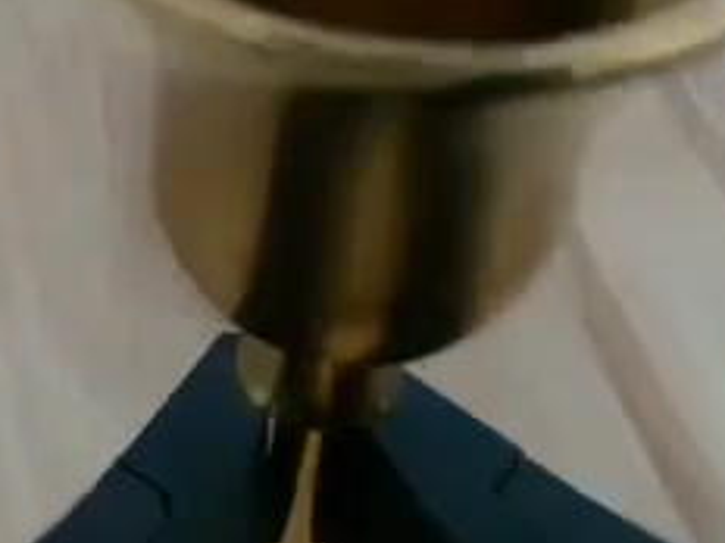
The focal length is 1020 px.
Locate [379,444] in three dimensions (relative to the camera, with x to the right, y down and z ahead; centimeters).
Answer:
(0.1, 1.3, 8.1)

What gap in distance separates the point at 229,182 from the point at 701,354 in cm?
17.6

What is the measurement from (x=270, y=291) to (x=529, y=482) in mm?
22

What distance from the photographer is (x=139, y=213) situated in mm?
232

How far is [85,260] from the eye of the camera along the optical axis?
0.22 metres

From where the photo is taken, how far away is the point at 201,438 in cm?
7.9

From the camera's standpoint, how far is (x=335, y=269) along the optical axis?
7.1cm

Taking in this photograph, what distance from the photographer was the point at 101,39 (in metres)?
0.27

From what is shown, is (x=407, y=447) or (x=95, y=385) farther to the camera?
(x=95, y=385)

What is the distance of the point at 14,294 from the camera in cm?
21.5

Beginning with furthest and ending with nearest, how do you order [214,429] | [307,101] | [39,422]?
1. [39,422]
2. [214,429]
3. [307,101]

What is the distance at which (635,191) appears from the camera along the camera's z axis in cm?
25.2

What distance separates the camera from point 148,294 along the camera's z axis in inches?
8.62

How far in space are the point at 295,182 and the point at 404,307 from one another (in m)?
0.01

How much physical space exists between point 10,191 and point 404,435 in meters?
0.18

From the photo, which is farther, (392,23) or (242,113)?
(392,23)

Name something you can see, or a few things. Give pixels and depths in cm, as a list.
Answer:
- thin stem [304,394]: 8.4 cm

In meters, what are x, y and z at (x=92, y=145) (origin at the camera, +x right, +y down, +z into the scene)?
(-0.068, -0.031, 0.244)
